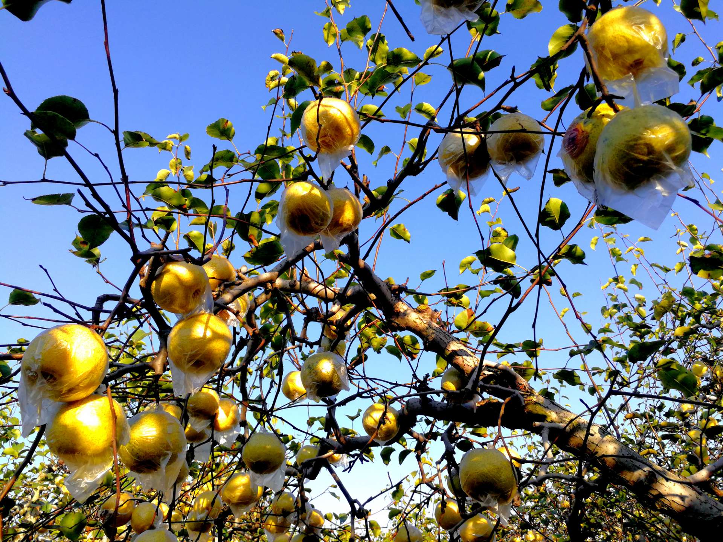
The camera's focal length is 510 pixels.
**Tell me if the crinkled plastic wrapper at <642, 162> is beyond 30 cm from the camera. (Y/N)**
Y

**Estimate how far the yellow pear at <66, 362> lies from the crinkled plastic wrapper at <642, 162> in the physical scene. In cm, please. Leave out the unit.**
62.7

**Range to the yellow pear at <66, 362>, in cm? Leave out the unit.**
55.5

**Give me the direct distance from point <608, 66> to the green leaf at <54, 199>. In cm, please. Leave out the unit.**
71.6

